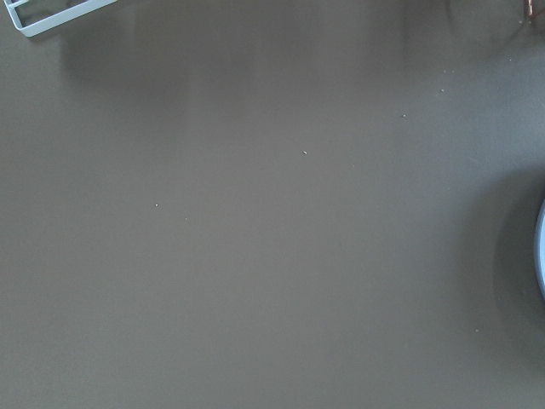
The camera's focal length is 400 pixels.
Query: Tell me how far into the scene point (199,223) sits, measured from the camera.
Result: ~0.368 m
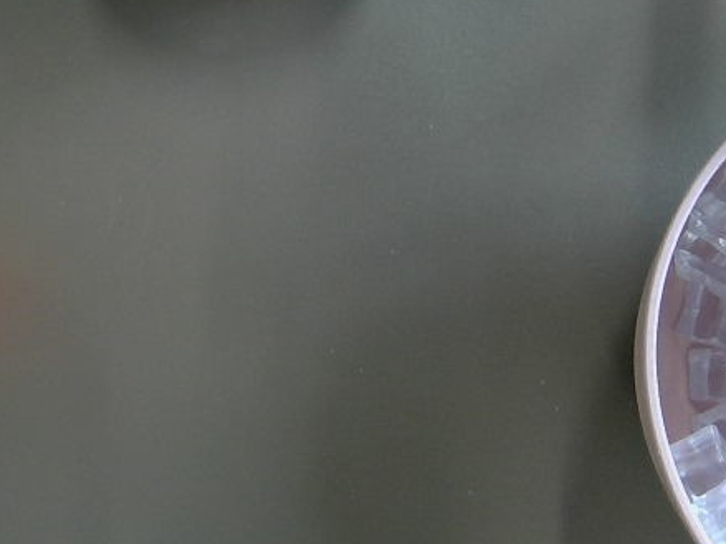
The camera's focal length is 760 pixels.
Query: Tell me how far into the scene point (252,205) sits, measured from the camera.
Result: ~0.343 m
